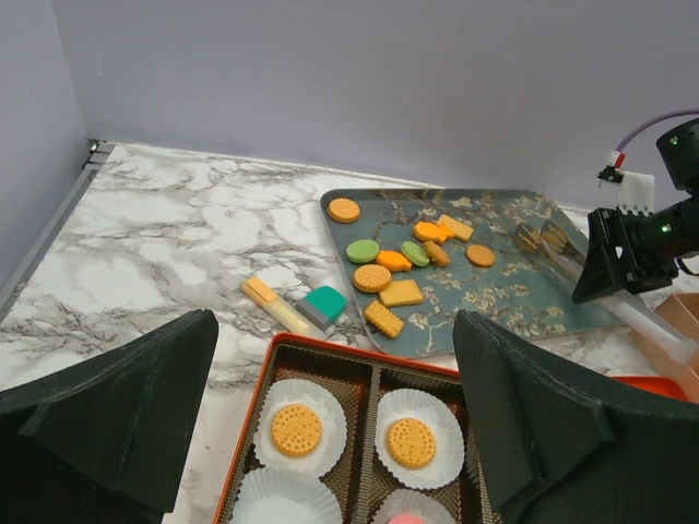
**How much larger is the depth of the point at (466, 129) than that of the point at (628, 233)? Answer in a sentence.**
The camera's distance to the point at (466, 129) is greater than its distance to the point at (628, 233) by 20.5 centimetres.

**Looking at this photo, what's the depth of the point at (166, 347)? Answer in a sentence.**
The distance between the lens and the point at (166, 347) is 10.9 centimetres.

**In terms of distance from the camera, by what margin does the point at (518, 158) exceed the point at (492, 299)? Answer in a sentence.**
The point at (518, 158) sits deeper in the scene than the point at (492, 299), by 16.5 centimetres.

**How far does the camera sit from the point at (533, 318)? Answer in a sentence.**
The camera is separated from the point at (533, 318) by 58.1 centimetres.

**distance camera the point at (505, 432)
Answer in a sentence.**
The depth of the point at (505, 432) is 10.1 centimetres.

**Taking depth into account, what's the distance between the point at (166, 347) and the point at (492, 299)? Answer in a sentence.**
distance from the point at (166, 347) to the point at (492, 299) is roughly 53.4 centimetres

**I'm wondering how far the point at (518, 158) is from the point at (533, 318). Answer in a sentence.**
Between the point at (533, 318) and the point at (518, 158), the distance is 31.5 centimetres.

